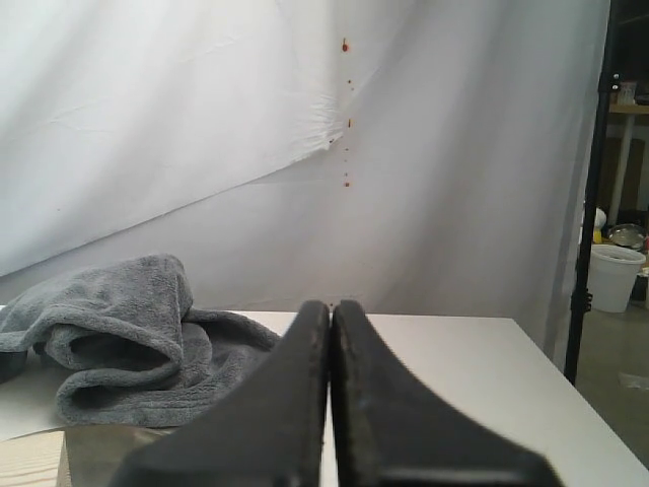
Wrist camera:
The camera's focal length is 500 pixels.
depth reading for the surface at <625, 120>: 3438 millimetres
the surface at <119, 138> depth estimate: 916 millimetres
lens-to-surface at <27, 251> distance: 941 millimetres
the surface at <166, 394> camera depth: 473 millimetres
